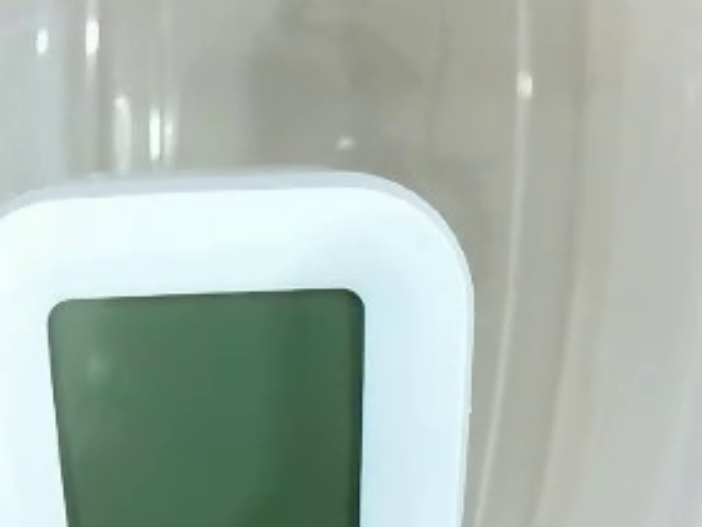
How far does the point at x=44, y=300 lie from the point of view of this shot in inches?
4

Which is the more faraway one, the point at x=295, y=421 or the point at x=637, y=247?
point at x=637, y=247

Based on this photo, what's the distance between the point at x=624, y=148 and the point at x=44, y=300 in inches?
9

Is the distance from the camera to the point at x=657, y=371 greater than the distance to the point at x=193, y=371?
yes

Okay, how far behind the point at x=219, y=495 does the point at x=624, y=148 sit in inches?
7

